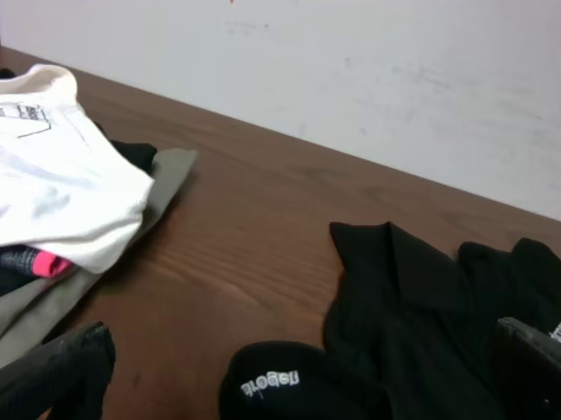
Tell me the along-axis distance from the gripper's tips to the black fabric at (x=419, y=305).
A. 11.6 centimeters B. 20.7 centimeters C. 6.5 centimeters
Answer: B.
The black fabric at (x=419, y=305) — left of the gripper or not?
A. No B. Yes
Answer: A.
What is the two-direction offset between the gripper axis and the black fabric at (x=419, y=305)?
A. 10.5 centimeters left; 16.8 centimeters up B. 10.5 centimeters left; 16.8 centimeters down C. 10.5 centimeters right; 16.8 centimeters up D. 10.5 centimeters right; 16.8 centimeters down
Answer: D.
